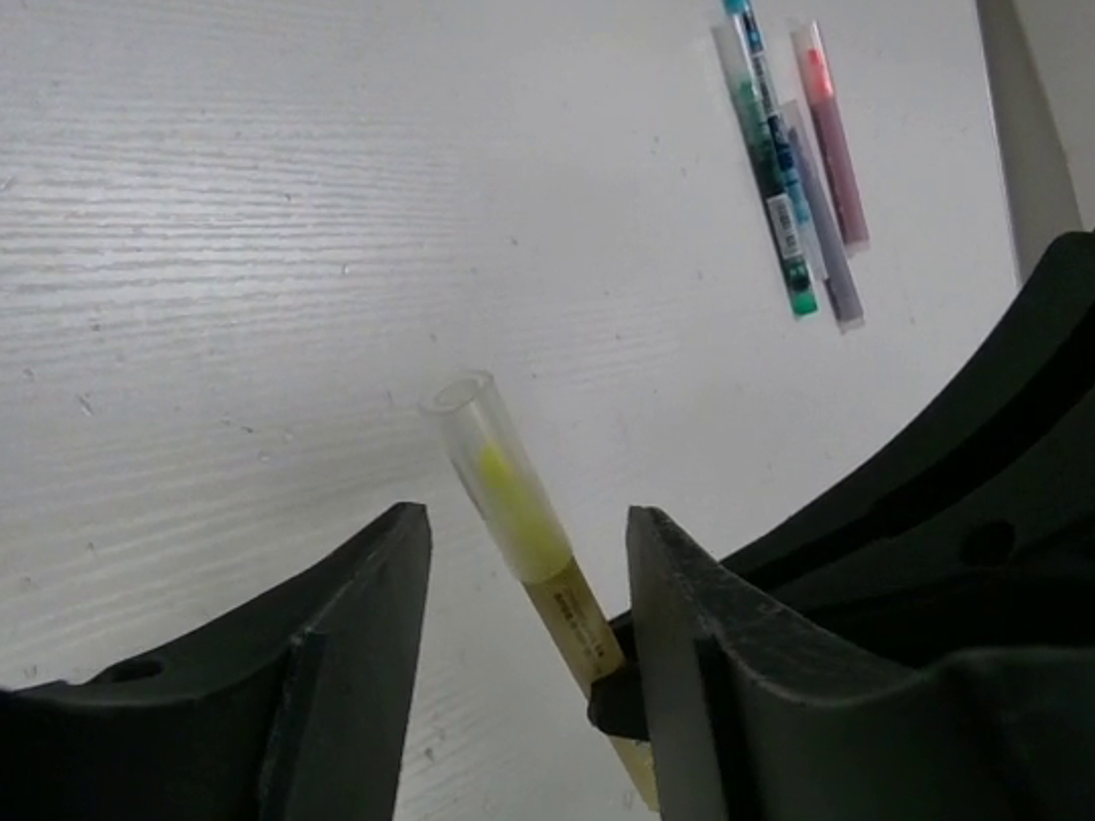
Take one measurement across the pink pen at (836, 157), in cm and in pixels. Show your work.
True size ≈ 11.7 cm
Endpoints: (803, 26), (859, 247)
Size in pixels = √((859 - 803)² + (247 - 26)²) = 228 px
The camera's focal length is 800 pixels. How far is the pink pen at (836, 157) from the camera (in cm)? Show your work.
Distance from the camera = focal length · true size / size in pixels = 800 · 11.7 / 228 = 41.1 cm
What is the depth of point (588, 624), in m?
0.154
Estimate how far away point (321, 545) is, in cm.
22.7
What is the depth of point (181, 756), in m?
0.051
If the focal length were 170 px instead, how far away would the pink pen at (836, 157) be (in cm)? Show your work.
Distance from the camera = focal length · true size / size in pixels = 170 · 11.7 / 228 = 8.7 cm
